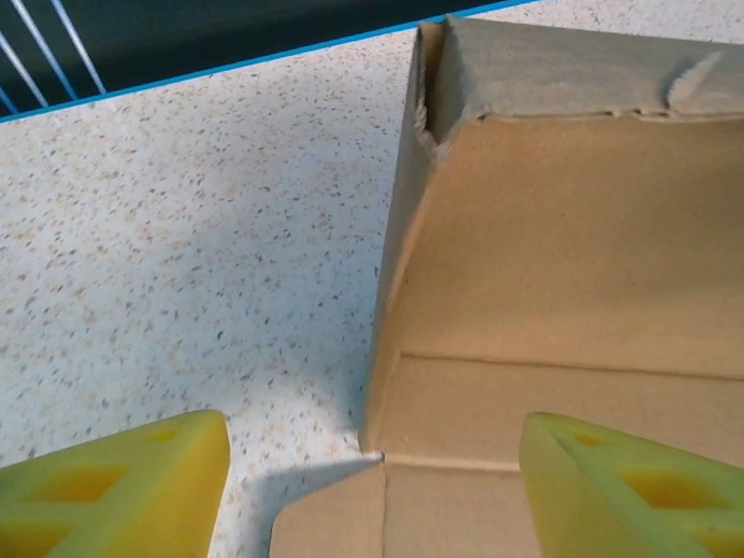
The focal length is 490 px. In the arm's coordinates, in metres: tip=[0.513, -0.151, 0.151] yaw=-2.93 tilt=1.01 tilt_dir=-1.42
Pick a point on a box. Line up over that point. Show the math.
Box: at (571, 271)
Going straight down, the gripper lands at: (347, 497)
Gap right in the picture ≈ 0.079 m
Gap up in the picture ≈ 0.071 m
Picture right, in the arm's axes = (cos(yaw), sin(yaw)) = (cos(-2.93), sin(-2.93)) = (-0.978, -0.210)
Picture up, in the arm's axes = (-sin(yaw), cos(yaw)) = (0.210, -0.978)
Move = gap right × picture right + gap up × picture up = 0.079 × (-0.978, -0.210) + 0.071 × (0.210, -0.978) = (-0.062, -0.086) m
New position = tip + move = (0.513, -0.151) + (-0.062, -0.086) = (0.451, -0.237) m
Distance to move = √((-0.062)² + (-0.086)²) = 0.106 m
Lined up to begin with (within 0.02 m)? 0.106 ≥ 0.02, so no
